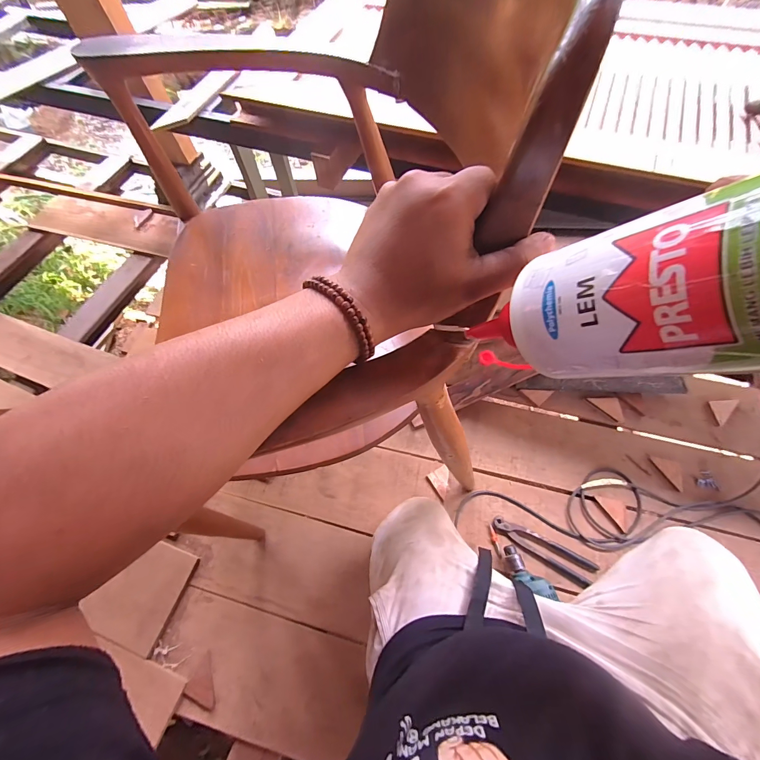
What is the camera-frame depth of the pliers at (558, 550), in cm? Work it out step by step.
Opposite edges: (492, 520), (591, 583)
Physical span parallel to the image plane ≈ 25.8 cm
Span in pixels = √((591 − 492)² + (583 − 520)²) = 117 px
Focal length ≈ 350 px
Depth = focal length × physical span ÷ span in pixels = 350 × 25.8 ÷ 117 = 77.2 cm
